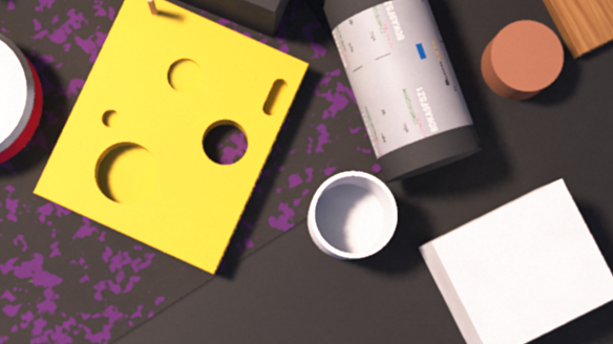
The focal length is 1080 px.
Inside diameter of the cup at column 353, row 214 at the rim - 2 inches
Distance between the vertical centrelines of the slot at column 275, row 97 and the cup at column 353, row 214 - 3 inches
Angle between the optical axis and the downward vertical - 8°
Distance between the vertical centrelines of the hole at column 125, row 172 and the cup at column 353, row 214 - 5 inches
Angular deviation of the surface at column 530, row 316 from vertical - 90°
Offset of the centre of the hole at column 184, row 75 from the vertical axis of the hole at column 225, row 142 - 2 inches
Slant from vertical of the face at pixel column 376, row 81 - 49°
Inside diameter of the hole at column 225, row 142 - 1 inch
